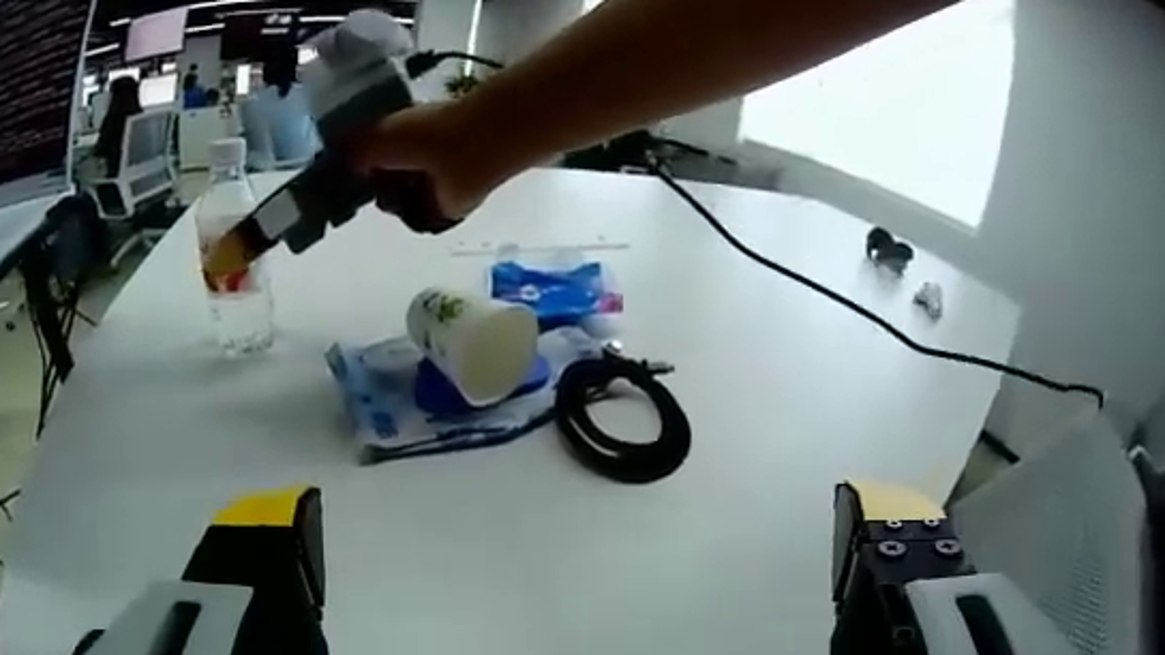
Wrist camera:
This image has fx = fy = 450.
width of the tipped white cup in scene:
93 mm.
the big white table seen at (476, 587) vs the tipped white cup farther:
The tipped white cup.
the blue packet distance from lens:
302 mm.
